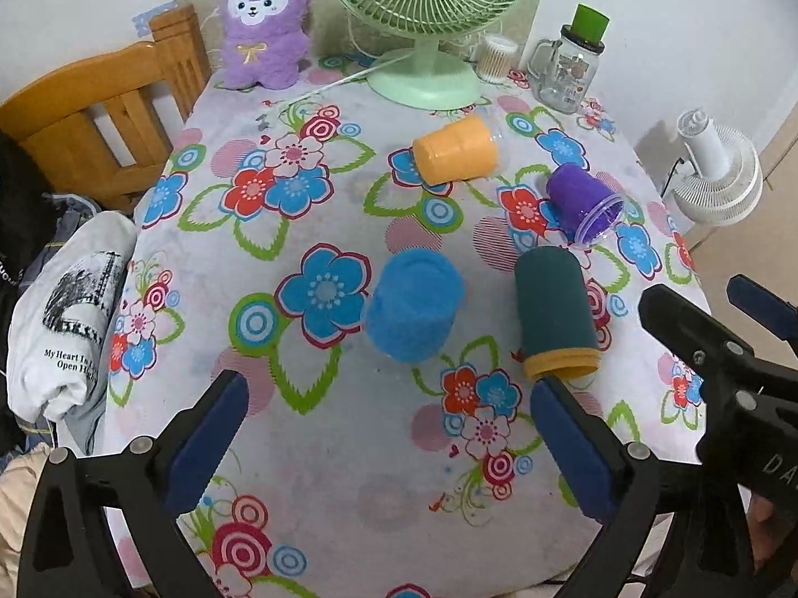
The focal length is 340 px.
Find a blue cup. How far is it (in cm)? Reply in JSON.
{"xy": [412, 308], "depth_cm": 20.8}
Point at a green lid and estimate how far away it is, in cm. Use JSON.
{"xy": [589, 24], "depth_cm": 32.8}
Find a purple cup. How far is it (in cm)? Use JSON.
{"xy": [589, 207], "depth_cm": 29.2}
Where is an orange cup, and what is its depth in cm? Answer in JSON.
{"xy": [459, 152], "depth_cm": 31.8}
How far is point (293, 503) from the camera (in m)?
0.210
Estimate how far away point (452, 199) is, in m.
0.355
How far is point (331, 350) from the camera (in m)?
0.271
